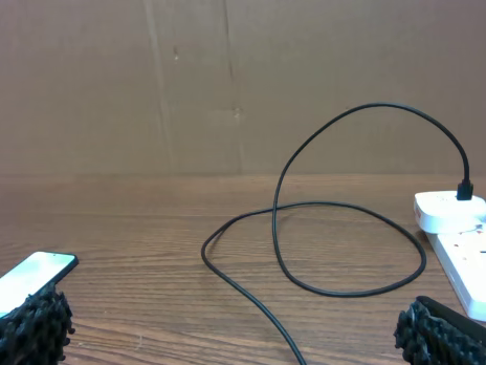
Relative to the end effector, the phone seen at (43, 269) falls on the left.
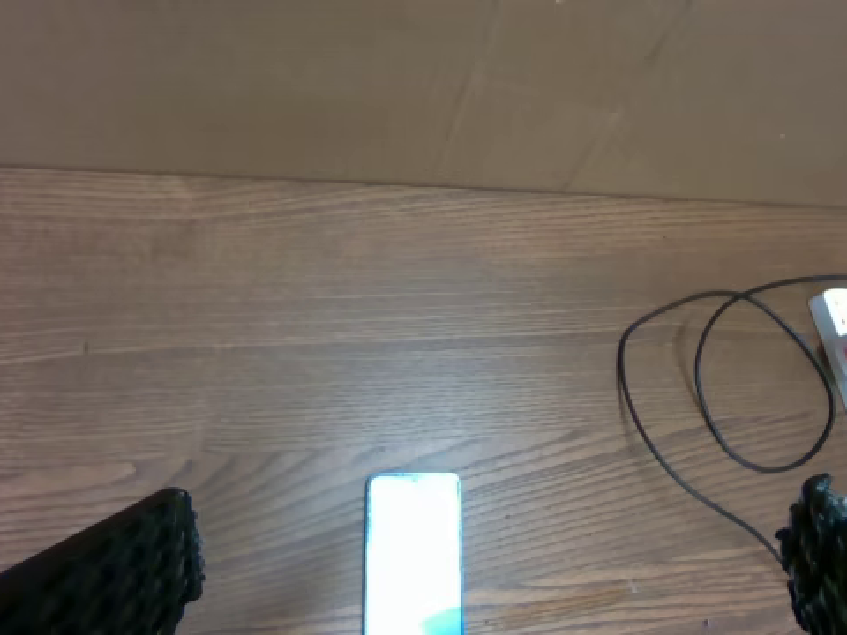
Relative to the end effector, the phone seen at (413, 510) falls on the left.
